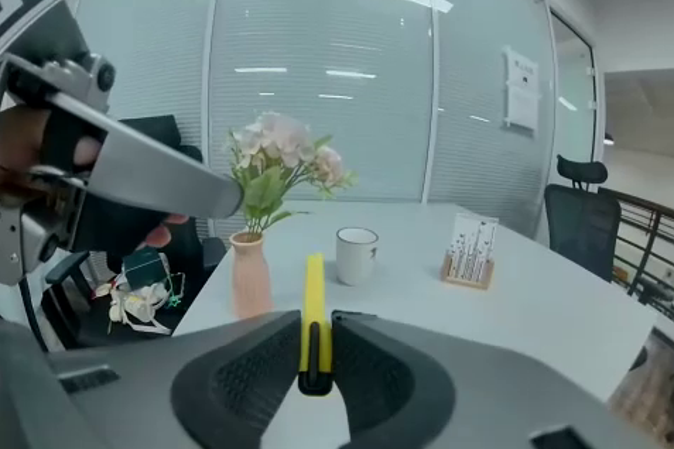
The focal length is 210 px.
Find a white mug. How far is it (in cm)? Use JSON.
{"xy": [356, 244], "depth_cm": 35.8}
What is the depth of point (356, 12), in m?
0.801
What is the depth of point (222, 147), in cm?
96.2
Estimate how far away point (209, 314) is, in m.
0.299
